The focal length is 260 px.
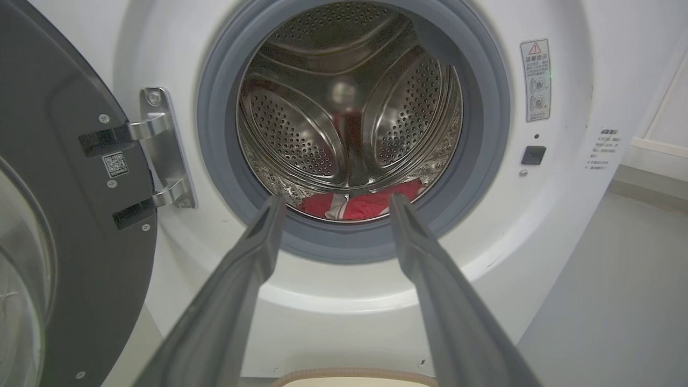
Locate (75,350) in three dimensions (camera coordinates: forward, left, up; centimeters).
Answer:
(23.6, 25.0, -15.5)

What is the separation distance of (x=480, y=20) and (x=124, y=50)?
1.086ft

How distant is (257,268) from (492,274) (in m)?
0.39

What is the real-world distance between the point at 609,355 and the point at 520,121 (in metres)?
0.66

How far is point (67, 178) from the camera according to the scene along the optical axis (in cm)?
20.7

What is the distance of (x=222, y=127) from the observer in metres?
0.29

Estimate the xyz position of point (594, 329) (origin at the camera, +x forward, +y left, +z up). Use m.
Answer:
(0.618, -0.618, -0.350)

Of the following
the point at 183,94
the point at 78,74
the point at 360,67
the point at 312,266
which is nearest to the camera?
the point at 78,74

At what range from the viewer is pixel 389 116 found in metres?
0.68

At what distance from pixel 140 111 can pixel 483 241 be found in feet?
1.46

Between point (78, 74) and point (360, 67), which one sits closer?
point (78, 74)

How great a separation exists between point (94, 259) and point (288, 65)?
0.51m

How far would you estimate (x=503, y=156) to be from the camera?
1.015 ft

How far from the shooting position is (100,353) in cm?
25.7

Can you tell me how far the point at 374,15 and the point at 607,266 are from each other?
100.9 cm

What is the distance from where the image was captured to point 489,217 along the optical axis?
13.77 inches

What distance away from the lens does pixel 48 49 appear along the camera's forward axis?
17.8cm

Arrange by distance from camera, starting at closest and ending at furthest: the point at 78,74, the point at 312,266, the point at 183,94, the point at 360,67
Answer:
the point at 78,74 < the point at 183,94 < the point at 312,266 < the point at 360,67

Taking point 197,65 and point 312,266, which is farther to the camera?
point 312,266

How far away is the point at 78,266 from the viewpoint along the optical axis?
0.23 m

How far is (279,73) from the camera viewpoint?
0.61m

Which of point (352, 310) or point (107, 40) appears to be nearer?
point (107, 40)

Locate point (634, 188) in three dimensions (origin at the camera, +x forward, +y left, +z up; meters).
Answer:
(1.136, -1.320, -0.011)
